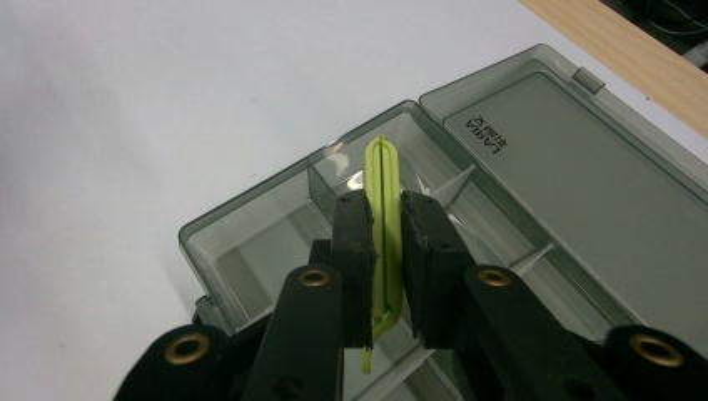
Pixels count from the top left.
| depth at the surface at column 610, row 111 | 0.24 meters |
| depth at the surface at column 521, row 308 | 0.06 meters |
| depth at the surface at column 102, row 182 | 0.20 meters |
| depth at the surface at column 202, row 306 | 0.15 meters |
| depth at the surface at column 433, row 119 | 0.19 meters |
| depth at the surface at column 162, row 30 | 0.26 meters |
